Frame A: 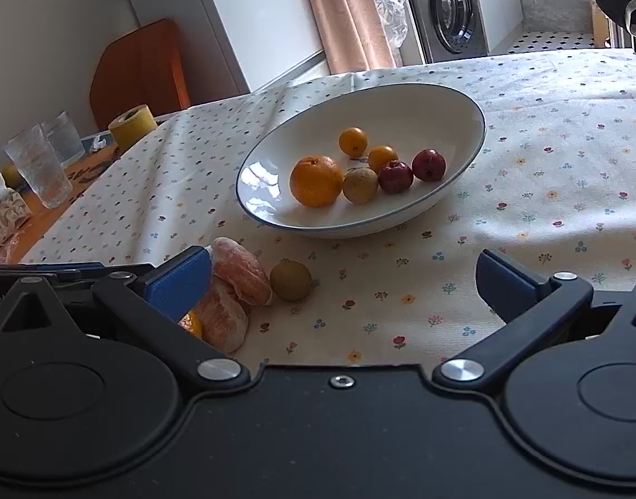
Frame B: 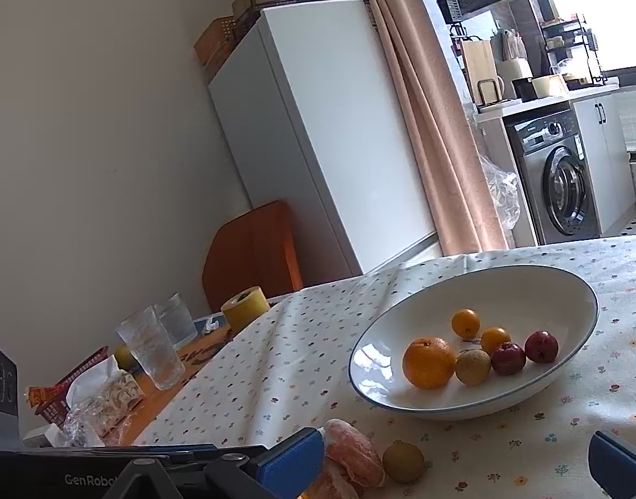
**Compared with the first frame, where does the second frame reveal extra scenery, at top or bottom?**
Top.

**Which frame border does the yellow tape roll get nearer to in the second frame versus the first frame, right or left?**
Right.

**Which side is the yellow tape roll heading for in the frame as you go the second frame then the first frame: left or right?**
Left.

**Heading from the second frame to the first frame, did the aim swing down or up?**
Down.

